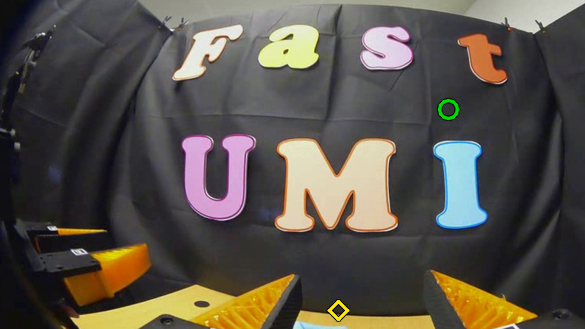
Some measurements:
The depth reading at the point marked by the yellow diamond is 658mm.
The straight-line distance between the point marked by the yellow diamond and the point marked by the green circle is 858mm.
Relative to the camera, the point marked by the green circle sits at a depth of 706mm.
